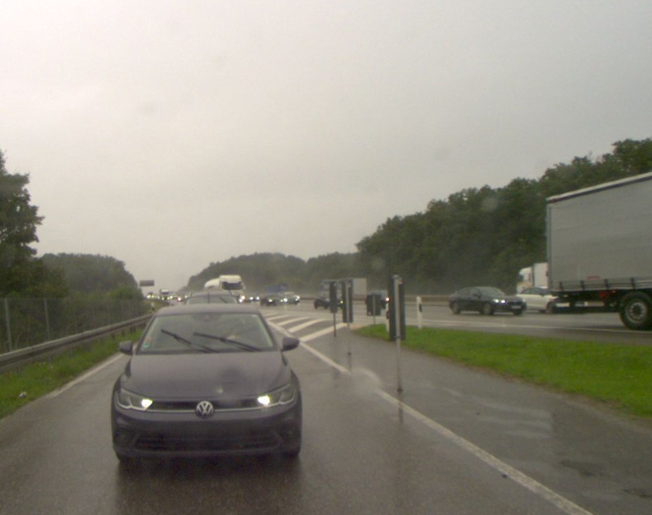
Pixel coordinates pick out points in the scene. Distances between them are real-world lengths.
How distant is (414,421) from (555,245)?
44.1 ft

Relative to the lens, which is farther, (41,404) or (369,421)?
(41,404)

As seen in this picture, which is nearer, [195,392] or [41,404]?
[195,392]

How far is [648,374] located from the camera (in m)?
10.2

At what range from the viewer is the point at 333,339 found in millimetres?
18336

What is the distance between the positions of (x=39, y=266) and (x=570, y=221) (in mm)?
15848

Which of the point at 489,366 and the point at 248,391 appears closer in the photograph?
the point at 248,391

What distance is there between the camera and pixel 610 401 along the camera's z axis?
830 cm

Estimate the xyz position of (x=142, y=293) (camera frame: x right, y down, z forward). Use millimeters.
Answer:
(-10343, 1984, 30130)

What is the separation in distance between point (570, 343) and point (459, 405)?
5968 mm

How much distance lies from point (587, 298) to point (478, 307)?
490 inches

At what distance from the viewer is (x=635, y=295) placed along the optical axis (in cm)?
1692

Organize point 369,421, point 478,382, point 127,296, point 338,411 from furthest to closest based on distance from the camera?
point 127,296 → point 478,382 → point 338,411 → point 369,421

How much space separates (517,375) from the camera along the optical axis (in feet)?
34.3

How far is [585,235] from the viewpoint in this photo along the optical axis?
18.4 m

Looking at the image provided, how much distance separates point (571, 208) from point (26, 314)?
1627 centimetres

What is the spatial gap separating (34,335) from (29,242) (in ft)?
10.1

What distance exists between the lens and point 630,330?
1736cm

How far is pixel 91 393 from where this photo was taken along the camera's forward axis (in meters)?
9.42

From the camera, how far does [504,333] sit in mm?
17239

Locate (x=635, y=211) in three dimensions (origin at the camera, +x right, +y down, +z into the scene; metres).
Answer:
(7.64, -1.07, 16.86)

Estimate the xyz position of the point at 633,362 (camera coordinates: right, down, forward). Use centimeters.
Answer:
(511, 188, 1108)

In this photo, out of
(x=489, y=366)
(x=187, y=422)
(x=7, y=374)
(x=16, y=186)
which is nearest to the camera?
(x=187, y=422)
